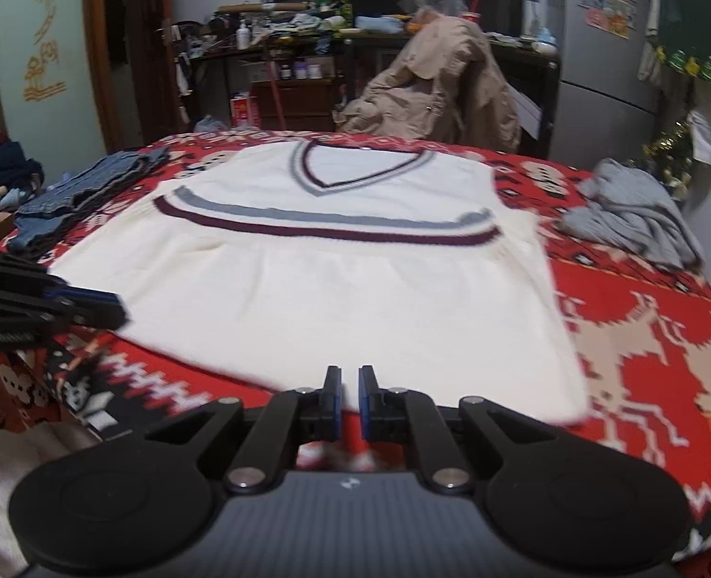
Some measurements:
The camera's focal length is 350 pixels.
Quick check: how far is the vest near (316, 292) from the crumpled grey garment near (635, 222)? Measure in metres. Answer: 0.331
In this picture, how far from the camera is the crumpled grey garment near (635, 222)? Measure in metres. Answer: 0.273
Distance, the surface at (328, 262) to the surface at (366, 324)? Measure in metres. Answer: 0.069
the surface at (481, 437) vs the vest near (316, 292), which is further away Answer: vest near (316, 292)
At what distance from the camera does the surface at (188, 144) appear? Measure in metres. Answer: 0.584
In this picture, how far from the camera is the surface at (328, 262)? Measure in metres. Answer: 0.250
